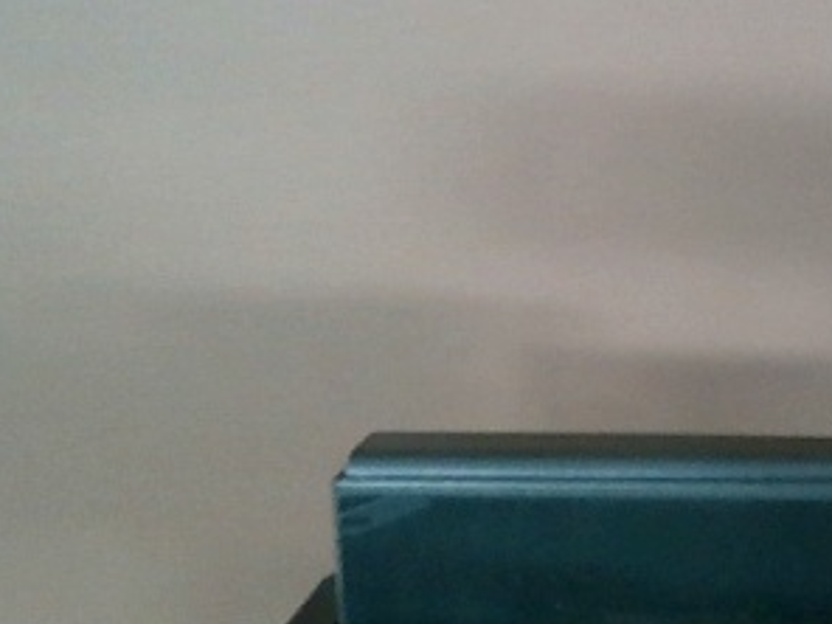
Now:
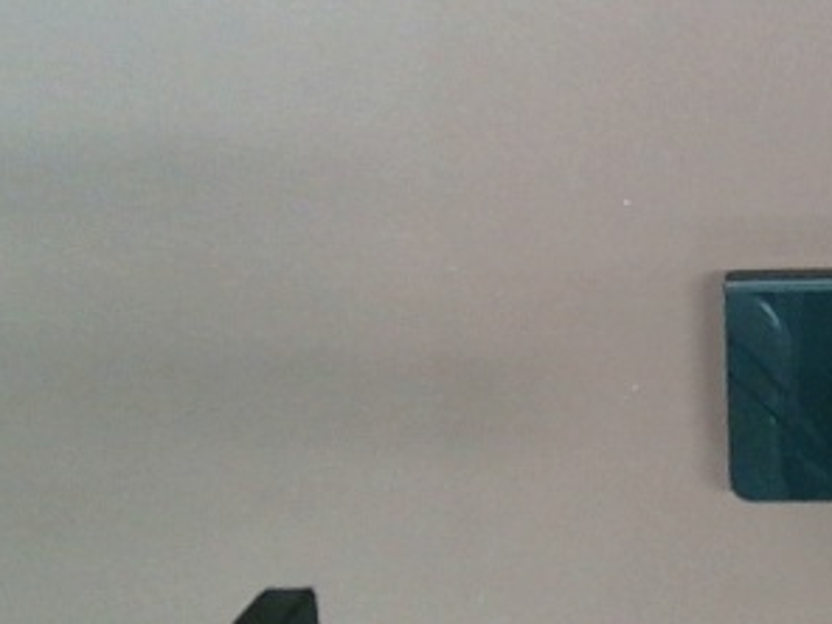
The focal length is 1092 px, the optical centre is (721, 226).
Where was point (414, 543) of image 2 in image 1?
out of view
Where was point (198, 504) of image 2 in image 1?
out of view
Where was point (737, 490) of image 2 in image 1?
out of view
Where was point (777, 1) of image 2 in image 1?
out of view
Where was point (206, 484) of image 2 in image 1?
out of view
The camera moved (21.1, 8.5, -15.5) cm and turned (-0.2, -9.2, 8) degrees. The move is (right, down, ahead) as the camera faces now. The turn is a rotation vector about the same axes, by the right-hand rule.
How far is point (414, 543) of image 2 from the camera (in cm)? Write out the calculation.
Same point in image 1: out of view, so can't triangulate
Estimated depth ≈ 41.9 cm
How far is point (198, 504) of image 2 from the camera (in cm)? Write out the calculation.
Same point in image 1: out of view, so can't triangulate
Estimated depth ≈ 41.9 cm
